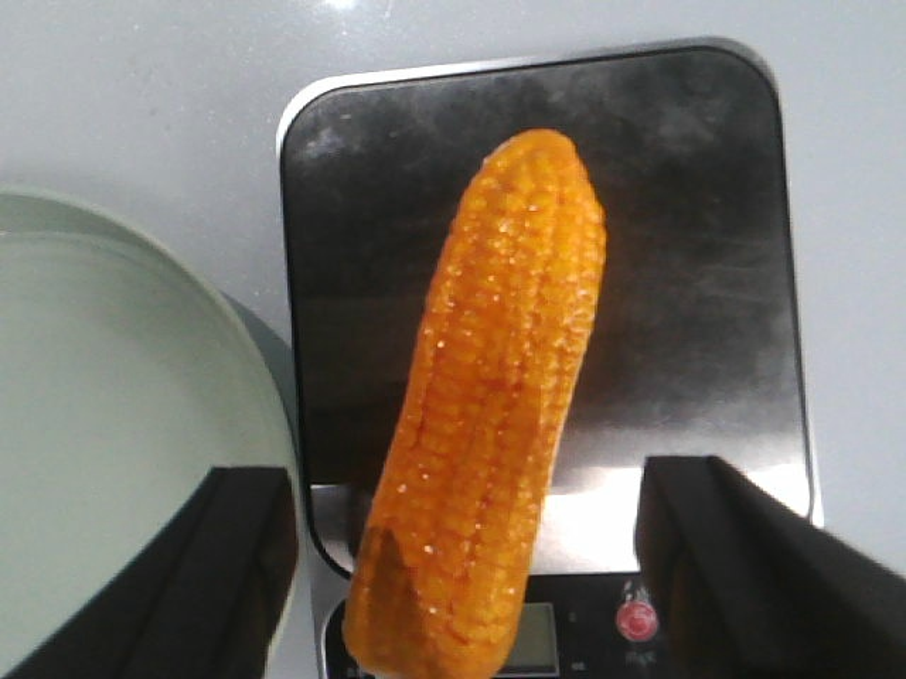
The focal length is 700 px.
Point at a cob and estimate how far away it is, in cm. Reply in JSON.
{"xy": [450, 529], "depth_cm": 15.3}
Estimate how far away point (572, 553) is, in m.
0.19
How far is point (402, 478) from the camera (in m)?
0.16
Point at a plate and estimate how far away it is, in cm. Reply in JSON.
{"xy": [136, 382], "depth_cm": 23.4}
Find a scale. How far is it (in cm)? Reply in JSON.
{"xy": [690, 371], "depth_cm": 18.5}
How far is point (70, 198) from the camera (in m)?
0.21
